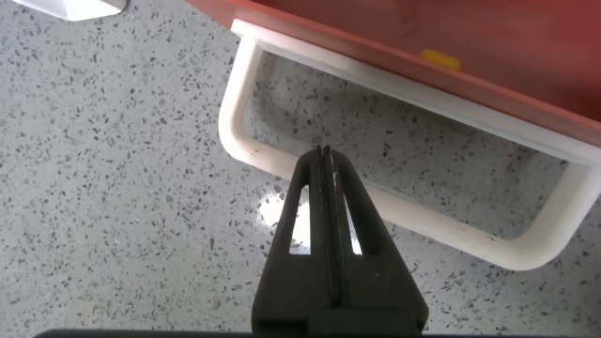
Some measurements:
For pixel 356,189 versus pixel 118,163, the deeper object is pixel 118,163.
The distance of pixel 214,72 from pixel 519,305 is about 21 cm.
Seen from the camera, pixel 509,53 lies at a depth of 14 cm.
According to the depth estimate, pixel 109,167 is 19 cm from the camera.
